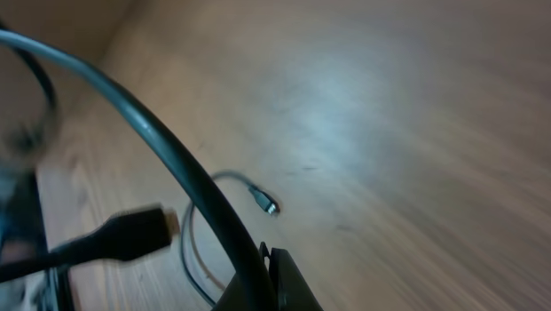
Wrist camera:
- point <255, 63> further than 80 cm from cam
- no
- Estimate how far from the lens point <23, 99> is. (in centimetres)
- 69.5 cm
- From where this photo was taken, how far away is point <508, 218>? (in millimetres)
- 209 mm
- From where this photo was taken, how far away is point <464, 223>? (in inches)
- 8.8 in
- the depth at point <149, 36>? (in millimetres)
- 607 mm
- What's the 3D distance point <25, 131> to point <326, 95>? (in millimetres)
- 826 mm
